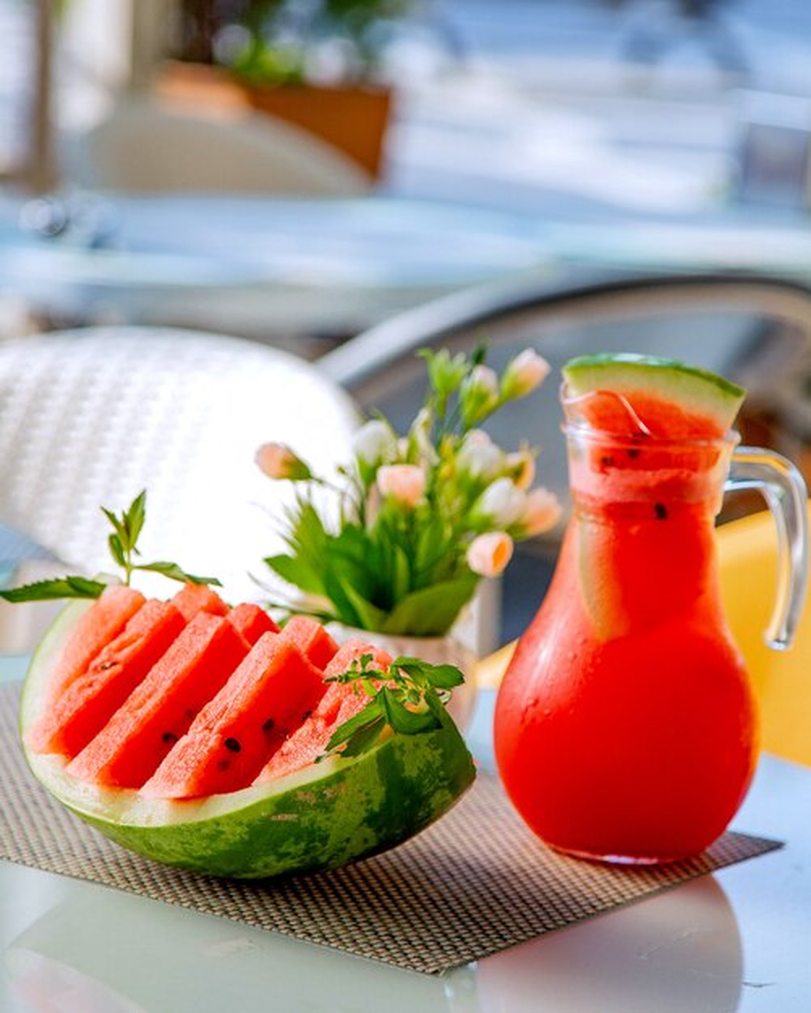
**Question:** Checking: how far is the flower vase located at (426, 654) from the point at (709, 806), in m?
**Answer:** ~0.24m.

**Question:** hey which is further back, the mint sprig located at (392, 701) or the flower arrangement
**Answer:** The flower arrangement.

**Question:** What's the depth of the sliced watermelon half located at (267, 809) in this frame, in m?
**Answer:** ~1.35m.

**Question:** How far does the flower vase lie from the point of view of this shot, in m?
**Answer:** ~1.63m.

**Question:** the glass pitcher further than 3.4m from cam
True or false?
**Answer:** False.

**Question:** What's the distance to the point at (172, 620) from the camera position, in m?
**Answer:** ~1.47m.

